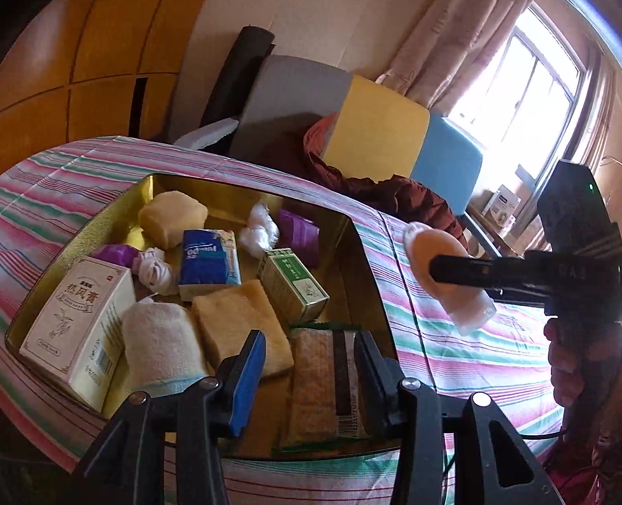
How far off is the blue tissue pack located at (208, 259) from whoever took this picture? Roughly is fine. approximately 8 in
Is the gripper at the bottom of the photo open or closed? The gripper is open.
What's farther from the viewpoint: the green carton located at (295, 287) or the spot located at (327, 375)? the green carton
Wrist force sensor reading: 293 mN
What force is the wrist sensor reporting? 293 mN
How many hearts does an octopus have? An octopus has three hearts.
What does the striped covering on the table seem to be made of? Woven fabric
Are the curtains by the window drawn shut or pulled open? Pulled open
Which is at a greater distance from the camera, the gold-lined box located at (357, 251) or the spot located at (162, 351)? the gold-lined box
